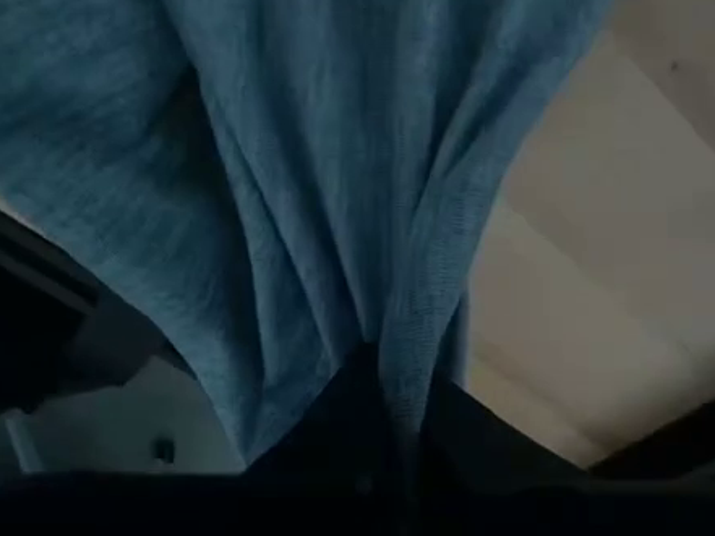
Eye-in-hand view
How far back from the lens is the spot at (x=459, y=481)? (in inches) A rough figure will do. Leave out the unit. 2
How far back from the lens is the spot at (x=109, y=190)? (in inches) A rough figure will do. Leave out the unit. 5
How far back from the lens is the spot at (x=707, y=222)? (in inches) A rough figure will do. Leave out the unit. 6
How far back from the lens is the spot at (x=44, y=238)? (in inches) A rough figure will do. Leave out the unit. 6
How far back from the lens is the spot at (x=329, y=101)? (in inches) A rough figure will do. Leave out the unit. 5
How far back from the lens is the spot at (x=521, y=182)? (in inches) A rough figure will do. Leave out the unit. 6
